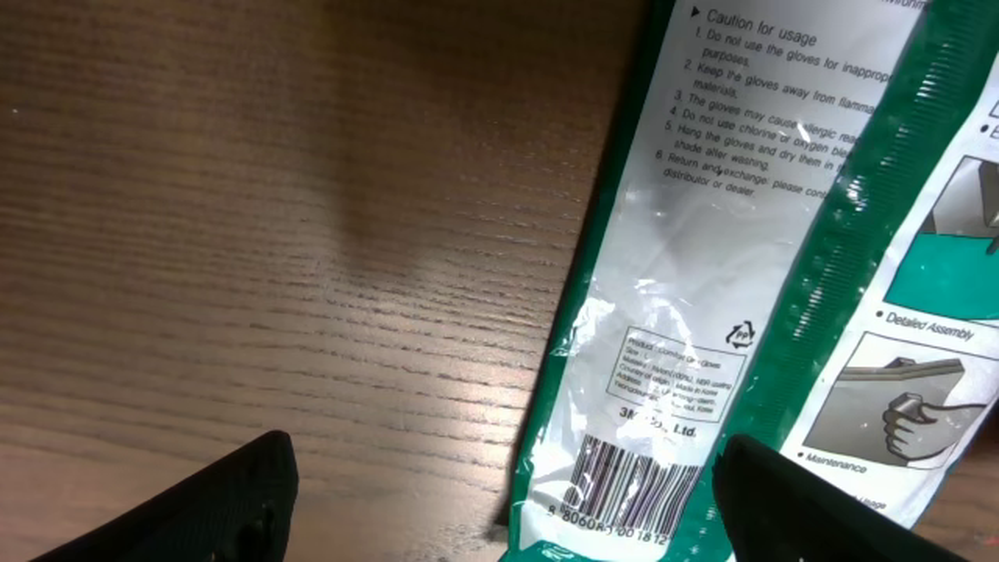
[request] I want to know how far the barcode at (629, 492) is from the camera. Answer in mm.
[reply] about 152 millimetres
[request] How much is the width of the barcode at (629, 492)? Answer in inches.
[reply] about 1.4 inches
